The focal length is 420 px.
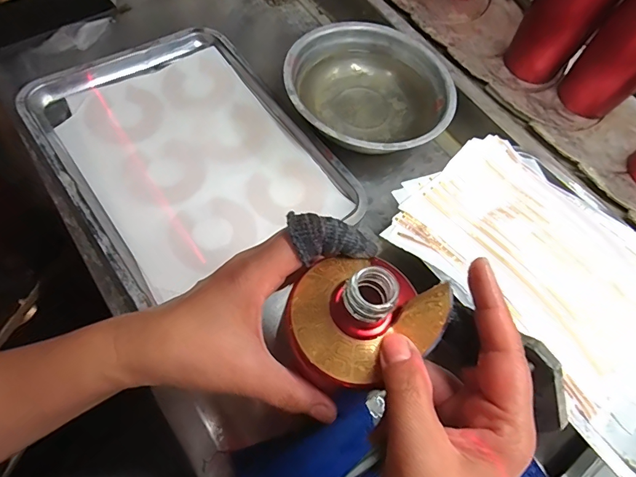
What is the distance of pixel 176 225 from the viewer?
0.431 meters

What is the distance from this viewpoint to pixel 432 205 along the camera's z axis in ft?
1.356

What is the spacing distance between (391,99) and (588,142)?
25.4 centimetres

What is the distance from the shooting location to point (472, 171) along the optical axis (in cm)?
43.3

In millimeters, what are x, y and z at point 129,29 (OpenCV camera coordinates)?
(-251, -278, 555)

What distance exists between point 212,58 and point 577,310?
0.501 meters

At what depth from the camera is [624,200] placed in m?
0.481

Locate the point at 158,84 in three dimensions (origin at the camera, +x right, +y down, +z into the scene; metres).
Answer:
(-0.197, -0.190, 0.515)

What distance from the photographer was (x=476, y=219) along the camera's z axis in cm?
41.8

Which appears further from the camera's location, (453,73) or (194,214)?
(453,73)

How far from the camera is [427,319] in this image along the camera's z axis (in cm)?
21.7

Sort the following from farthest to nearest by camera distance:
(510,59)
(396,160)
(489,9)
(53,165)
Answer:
(489,9) → (510,59) → (396,160) → (53,165)

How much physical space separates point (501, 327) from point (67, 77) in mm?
524

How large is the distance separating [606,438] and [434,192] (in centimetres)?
24.8

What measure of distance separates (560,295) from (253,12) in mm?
548

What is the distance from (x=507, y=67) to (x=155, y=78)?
47.0 centimetres

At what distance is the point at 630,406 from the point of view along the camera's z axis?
0.348m

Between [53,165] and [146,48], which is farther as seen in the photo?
[146,48]

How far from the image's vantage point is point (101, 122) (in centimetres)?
47.4

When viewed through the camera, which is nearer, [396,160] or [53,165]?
[53,165]

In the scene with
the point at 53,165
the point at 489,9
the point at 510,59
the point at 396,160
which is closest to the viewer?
the point at 53,165

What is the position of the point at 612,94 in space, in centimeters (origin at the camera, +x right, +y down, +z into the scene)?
(35.9, -17.6, 50.9)

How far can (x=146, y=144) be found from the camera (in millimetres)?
473
